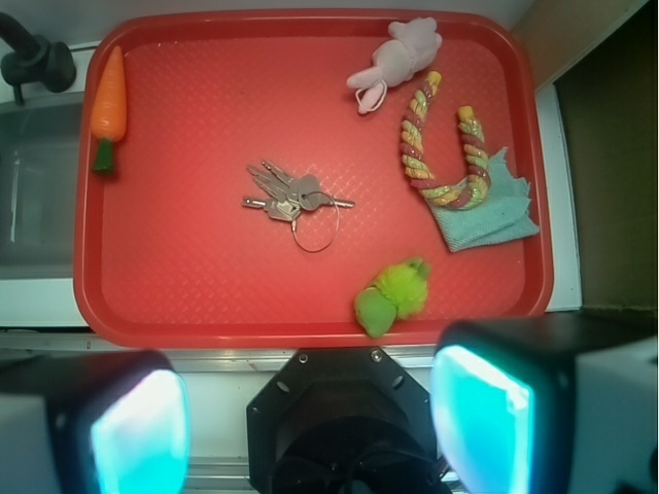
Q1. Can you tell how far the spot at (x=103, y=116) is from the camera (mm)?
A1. 285 millimeters

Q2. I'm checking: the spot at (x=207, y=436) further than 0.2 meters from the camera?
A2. yes

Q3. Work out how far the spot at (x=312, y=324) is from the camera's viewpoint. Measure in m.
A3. 0.283 meters

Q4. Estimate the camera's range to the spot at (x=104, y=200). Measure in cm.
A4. 29.1 centimeters

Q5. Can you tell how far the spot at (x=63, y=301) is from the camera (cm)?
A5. 29.9 centimeters

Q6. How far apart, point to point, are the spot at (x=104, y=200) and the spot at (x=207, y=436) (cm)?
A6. 22.3 centimeters

